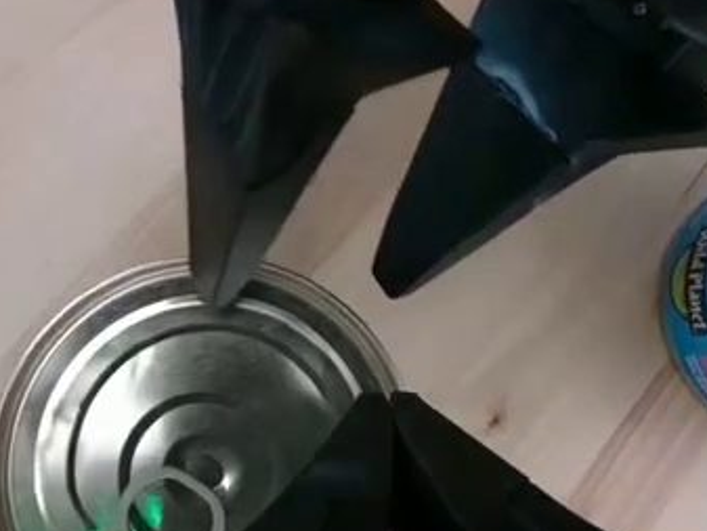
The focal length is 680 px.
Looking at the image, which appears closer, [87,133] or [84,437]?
[84,437]

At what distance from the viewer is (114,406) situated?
0.158 metres

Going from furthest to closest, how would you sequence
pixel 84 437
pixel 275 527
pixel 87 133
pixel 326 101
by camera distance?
pixel 87 133
pixel 84 437
pixel 326 101
pixel 275 527

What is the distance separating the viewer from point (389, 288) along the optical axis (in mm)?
166

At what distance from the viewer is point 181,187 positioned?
0.606 ft

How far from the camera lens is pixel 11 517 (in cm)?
15.1

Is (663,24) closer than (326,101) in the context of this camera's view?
No

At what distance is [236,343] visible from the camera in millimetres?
165

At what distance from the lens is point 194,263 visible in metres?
0.137

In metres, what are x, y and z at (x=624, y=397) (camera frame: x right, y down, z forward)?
(0.079, 0.039, 0.202)

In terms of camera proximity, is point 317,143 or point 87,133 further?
point 87,133

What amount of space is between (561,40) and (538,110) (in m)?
0.014

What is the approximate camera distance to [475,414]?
191 mm

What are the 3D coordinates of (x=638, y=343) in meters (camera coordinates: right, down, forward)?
(0.084, 0.023, 0.206)

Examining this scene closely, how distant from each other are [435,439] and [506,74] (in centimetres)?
9.2

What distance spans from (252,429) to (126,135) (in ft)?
0.285

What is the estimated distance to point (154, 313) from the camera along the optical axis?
0.164m

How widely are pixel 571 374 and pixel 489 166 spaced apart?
0.261 feet

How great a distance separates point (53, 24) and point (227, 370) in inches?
4.25

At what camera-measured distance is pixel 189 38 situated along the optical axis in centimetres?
11.3

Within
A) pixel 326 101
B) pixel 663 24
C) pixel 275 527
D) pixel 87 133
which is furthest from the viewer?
pixel 87 133

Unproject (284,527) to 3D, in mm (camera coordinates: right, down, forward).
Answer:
(-6, 24, 61)
